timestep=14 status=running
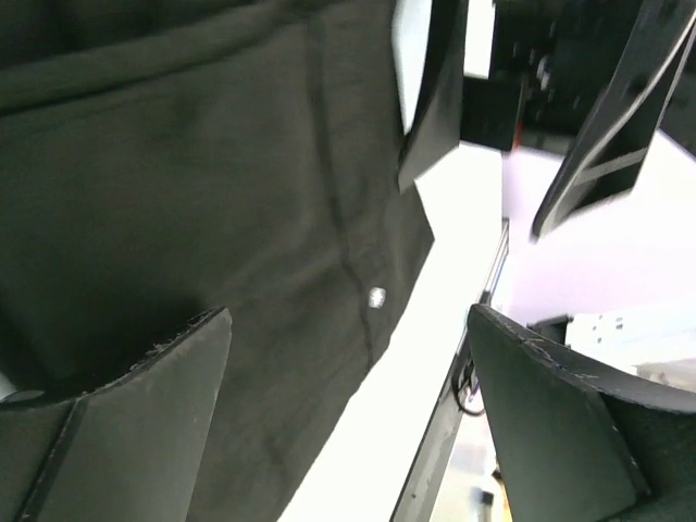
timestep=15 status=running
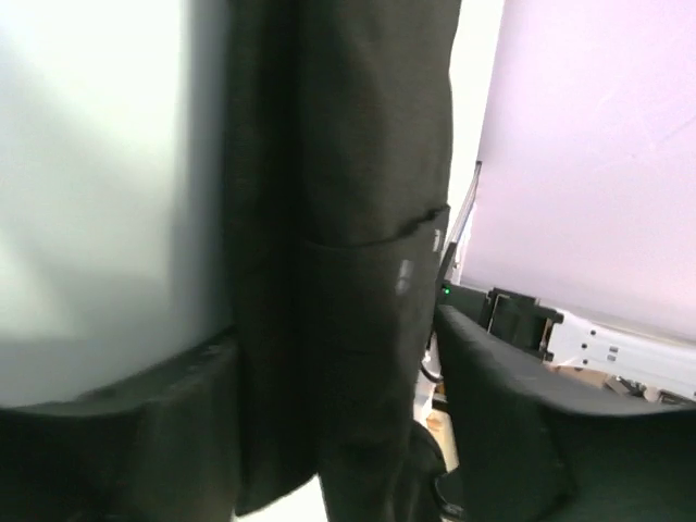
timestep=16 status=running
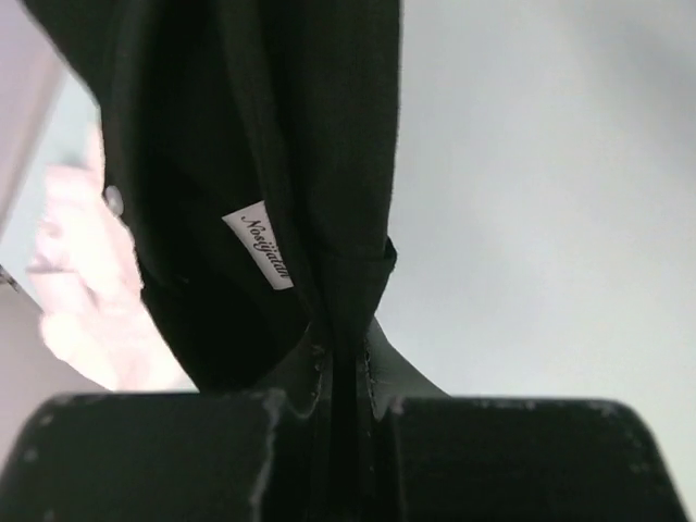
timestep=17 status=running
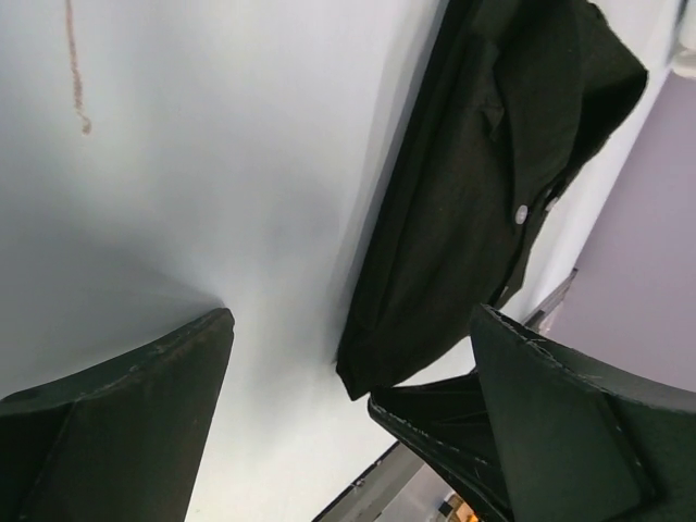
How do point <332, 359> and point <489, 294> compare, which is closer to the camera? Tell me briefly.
Point <332, 359> is nearer the lens.
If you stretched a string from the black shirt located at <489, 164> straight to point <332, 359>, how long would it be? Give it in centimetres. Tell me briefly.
Roughly 12.9 centimeters in a straight line.
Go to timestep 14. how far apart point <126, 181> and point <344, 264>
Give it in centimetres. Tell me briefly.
Looks like 12.9 centimeters.
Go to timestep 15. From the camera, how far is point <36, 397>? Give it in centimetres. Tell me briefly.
It's roughly 7.3 centimeters from the lens.
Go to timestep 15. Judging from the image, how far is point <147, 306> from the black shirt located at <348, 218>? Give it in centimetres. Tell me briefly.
Somewhere around 5.0 centimeters.
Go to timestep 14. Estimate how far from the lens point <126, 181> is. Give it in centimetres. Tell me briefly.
Its depth is about 12.1 centimeters.
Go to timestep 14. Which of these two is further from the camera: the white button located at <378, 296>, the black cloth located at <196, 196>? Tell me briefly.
The white button lies farther out.
